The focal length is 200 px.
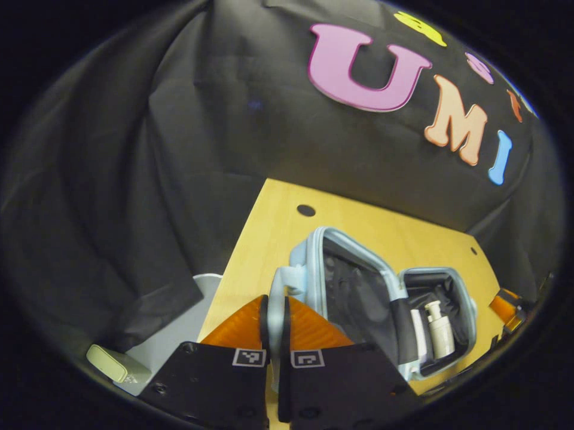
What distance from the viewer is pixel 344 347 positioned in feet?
0.208

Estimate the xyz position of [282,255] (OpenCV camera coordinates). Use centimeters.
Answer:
(-0.9, 9.4, 37.9)

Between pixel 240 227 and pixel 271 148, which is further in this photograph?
pixel 240 227

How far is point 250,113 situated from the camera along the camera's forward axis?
0.439 m

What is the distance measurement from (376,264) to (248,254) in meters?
0.244

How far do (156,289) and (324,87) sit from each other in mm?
1042

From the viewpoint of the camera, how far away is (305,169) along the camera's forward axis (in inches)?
22.31

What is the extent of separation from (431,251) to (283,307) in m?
0.622

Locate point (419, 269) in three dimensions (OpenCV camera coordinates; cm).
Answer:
(27.8, 12.7, 31.5)

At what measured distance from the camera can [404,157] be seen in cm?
48.3

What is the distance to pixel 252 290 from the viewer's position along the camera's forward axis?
299 mm

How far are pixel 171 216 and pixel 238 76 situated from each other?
580 millimetres

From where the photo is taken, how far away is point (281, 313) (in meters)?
0.110

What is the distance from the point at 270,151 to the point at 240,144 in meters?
0.093

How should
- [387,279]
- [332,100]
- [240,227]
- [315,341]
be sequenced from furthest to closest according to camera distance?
[240,227]
[332,100]
[387,279]
[315,341]

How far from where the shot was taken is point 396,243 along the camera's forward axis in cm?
49.3

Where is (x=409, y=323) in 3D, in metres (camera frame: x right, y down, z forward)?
(0.200, 0.196, 0.213)

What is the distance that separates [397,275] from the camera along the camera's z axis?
30.6cm

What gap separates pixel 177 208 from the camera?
625 millimetres

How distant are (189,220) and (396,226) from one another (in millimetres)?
761

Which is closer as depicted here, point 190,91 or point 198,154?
point 190,91

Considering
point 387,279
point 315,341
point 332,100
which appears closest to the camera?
point 315,341
